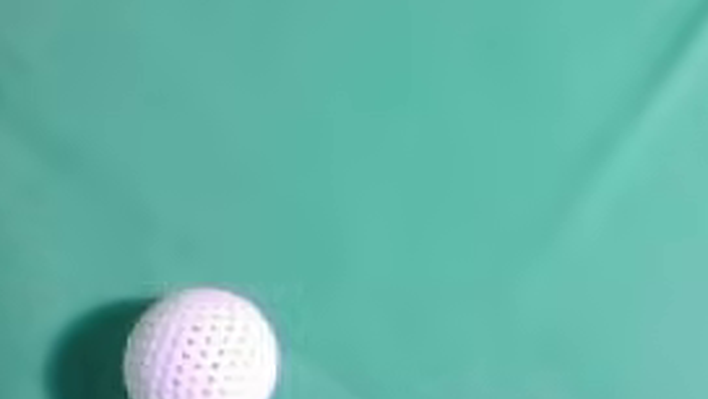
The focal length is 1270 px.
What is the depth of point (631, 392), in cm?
36.6
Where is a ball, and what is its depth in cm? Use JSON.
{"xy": [204, 363], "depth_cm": 31.8}
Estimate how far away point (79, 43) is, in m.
0.367
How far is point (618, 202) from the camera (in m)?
0.375
